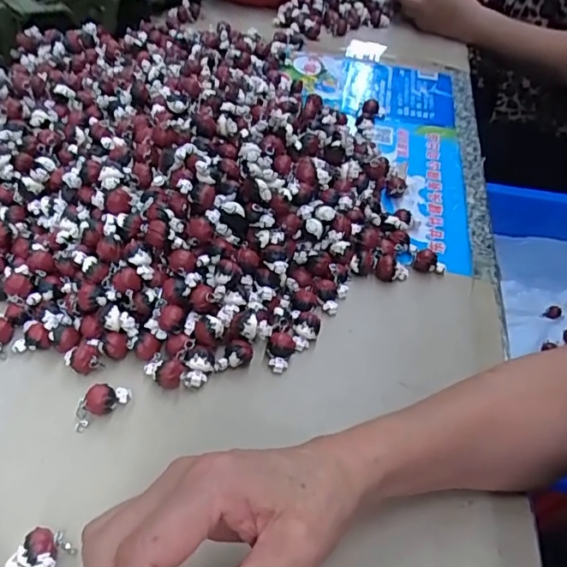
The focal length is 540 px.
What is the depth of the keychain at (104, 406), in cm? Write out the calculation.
Edges: (75, 427), (131, 393)
Real size: about 4.3 cm
Size in pixels = sqrt((131 - 75)^2 + (427 - 393)^2) = 66 px
Depth = focal length * real size / size in pixels = 540 * 4.3 / 66 = 35.2 cm
